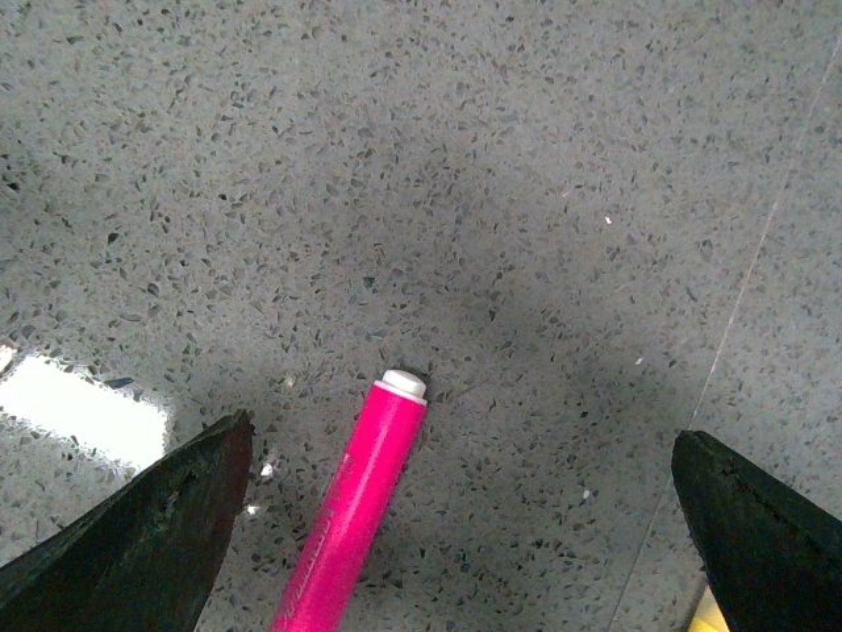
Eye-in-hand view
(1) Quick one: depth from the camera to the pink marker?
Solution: 11.8 cm
